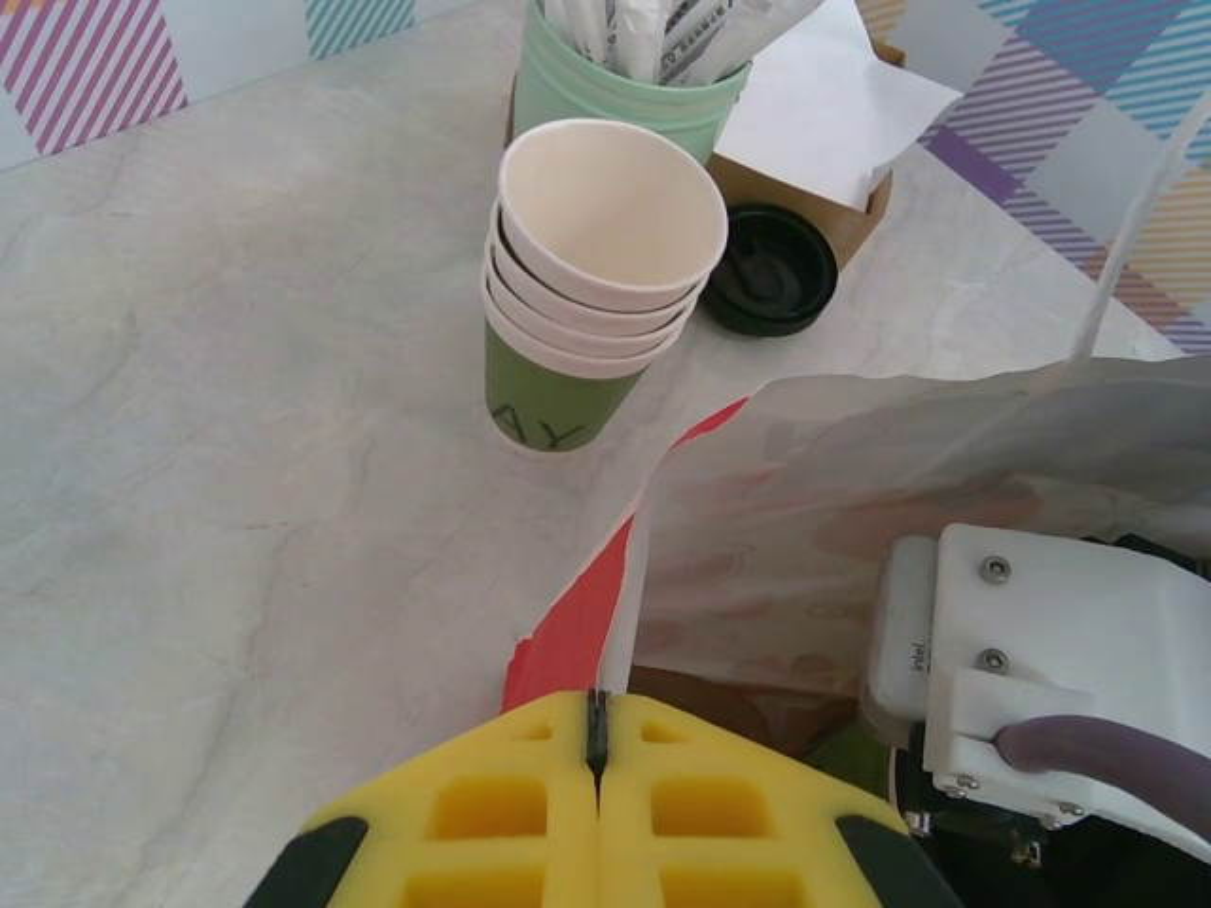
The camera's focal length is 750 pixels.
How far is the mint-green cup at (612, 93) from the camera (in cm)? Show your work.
Actual size: about 9.9 cm
Opposite edges: (521, 65), (721, 128)
Size in pixels = sqrt((721 - 521)^2 + (128 - 65)^2) = 210 px
Depth = focal length * actual size / size in pixels = 750 * 9.9 / 210 = 35.4 cm
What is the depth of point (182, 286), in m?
0.394
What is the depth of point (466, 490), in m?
0.378
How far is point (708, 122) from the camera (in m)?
0.345
